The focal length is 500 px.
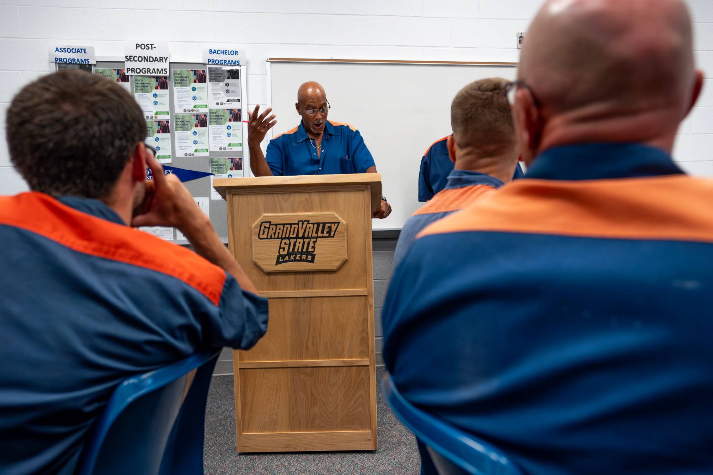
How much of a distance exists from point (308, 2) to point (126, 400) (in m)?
3.28

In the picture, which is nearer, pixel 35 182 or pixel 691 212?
pixel 691 212

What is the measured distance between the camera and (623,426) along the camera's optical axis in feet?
1.43

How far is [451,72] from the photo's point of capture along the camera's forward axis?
350 centimetres

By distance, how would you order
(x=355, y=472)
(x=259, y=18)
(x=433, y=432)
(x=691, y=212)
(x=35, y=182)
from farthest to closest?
1. (x=259, y=18)
2. (x=355, y=472)
3. (x=35, y=182)
4. (x=433, y=432)
5. (x=691, y=212)

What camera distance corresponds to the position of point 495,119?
136 centimetres

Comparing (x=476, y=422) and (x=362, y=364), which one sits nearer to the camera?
(x=476, y=422)

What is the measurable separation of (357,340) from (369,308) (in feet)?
0.49

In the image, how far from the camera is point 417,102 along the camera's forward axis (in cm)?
348

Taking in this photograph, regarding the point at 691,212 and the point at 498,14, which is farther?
the point at 498,14

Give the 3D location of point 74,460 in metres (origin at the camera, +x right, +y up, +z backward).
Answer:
(-0.40, -0.31, -0.71)

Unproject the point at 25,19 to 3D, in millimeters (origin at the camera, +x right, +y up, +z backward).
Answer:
(-2089, 1378, -3170)

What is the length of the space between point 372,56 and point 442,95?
556mm

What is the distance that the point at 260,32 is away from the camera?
11.0 feet

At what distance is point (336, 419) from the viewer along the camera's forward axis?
7.07ft

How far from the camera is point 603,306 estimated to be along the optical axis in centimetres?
44

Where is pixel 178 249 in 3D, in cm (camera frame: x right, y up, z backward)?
(-29, -2, -81)

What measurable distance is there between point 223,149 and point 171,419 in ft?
9.07

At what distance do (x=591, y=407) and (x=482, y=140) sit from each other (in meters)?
1.04

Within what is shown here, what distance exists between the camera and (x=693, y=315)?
0.42 meters

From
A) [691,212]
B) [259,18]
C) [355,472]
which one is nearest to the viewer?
[691,212]

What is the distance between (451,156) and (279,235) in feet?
2.85

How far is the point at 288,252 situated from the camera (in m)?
2.09
